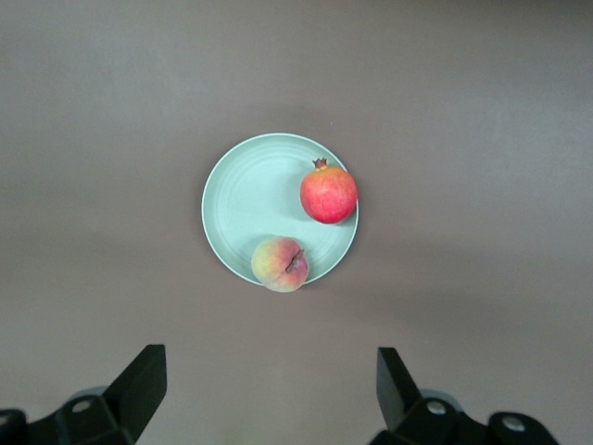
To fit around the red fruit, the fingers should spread 7.9 centimetres.
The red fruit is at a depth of 45.6 centimetres.
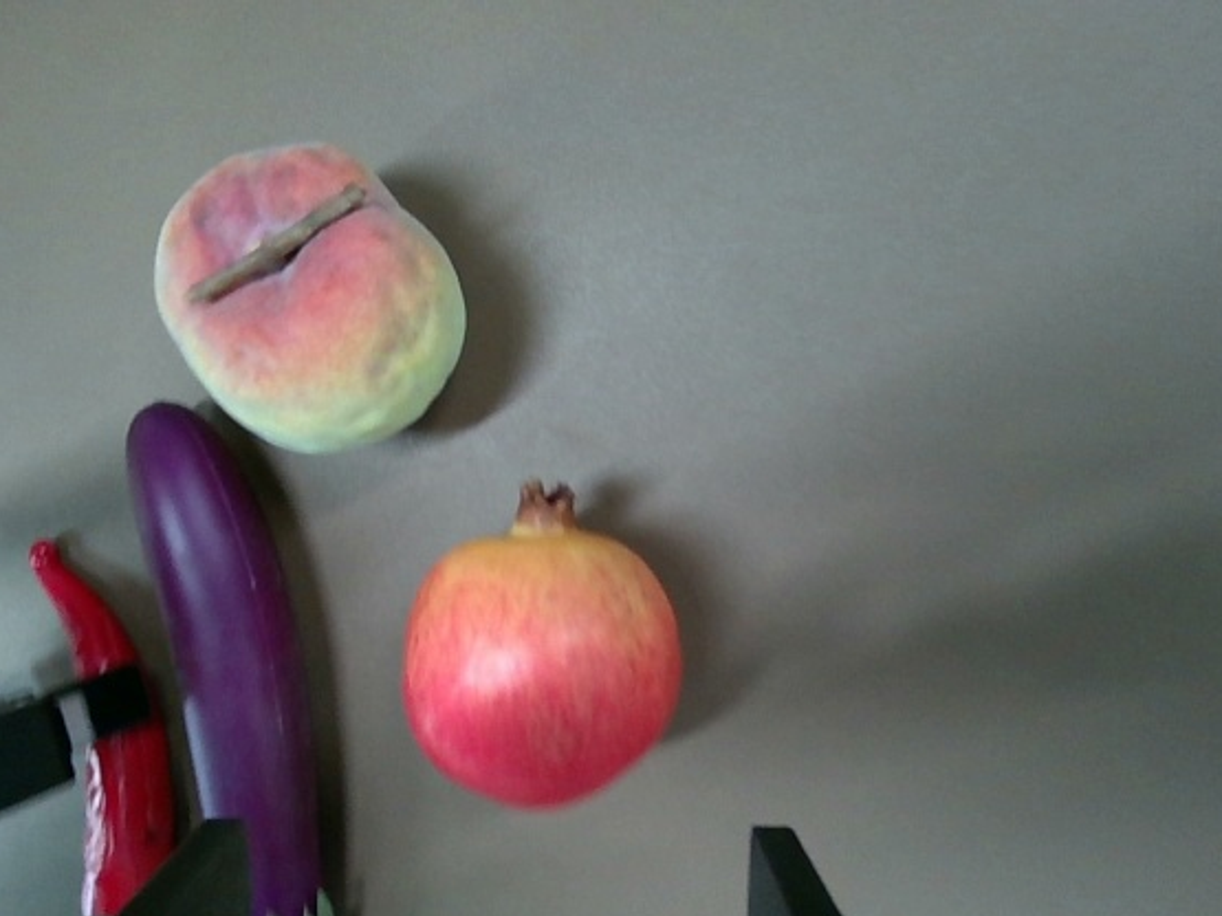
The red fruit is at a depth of 20.4 centimetres.
